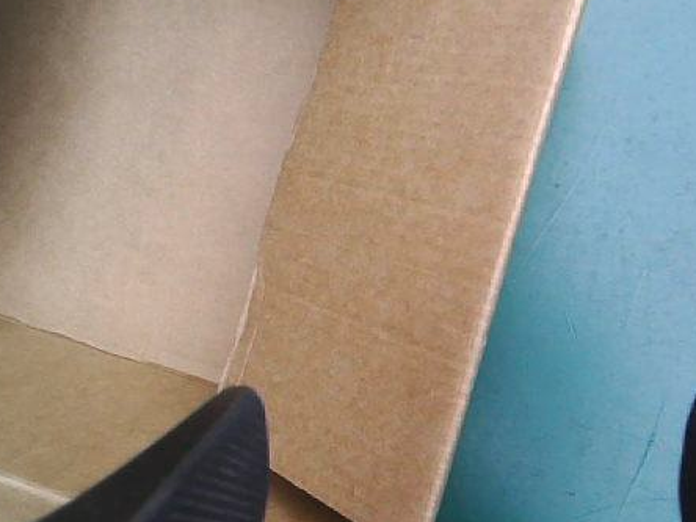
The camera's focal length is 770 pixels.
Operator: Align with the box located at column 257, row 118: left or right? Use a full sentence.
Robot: The side of the gripper that the box located at column 257, row 118 is on is the left.
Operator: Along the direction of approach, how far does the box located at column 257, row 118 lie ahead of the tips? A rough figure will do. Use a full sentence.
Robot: Depth-wise, along the approach, the box located at column 257, row 118 lies in front of the fingers by 0.21 metres.
